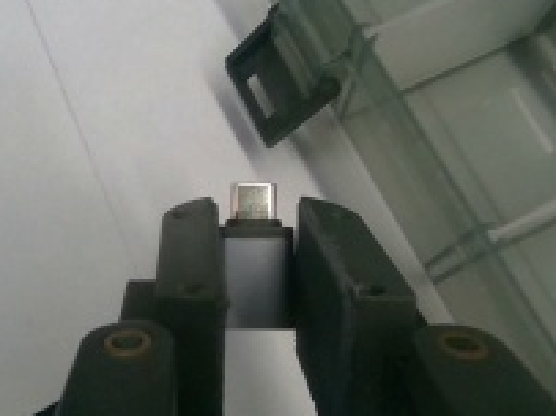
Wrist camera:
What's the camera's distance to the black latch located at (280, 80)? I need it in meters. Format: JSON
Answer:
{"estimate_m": 0.150}
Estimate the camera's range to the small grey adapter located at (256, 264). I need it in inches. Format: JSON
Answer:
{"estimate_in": 3.9}
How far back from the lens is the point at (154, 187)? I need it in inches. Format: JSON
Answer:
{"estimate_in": 6.4}
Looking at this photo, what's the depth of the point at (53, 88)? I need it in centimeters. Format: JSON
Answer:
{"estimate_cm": 16.9}
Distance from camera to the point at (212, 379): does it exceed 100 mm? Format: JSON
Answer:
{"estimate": false}
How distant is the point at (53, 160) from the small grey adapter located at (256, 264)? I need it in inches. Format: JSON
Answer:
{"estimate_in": 3.5}
